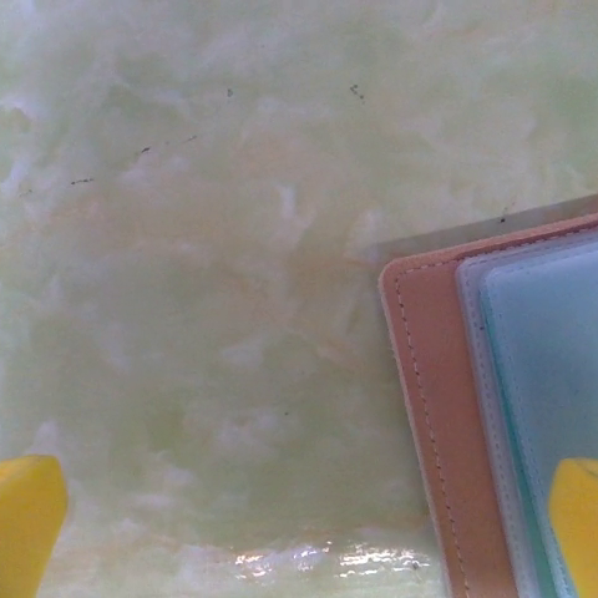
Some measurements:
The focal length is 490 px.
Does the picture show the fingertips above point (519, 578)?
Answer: yes
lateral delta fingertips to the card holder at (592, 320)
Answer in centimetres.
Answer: right by 5.9
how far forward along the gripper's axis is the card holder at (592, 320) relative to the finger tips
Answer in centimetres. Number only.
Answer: 1.8
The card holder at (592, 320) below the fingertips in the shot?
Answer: no
